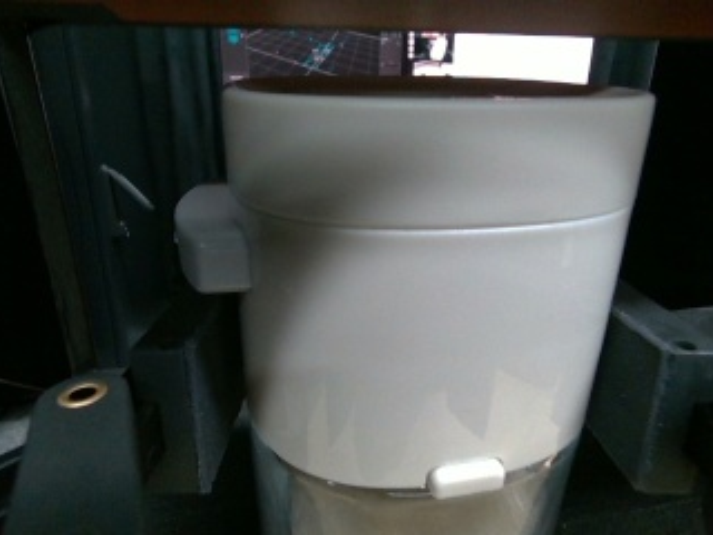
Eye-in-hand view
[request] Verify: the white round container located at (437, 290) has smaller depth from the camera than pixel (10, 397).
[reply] yes
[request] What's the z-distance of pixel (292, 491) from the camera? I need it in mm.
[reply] 78 millimetres or so.
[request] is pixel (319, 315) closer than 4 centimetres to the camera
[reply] no
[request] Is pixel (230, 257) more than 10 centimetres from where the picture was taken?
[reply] no
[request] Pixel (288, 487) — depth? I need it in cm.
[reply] Estimated at 7.8 centimetres.
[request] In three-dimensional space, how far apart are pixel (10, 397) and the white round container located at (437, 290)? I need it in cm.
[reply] About 149.0 centimetres apart.
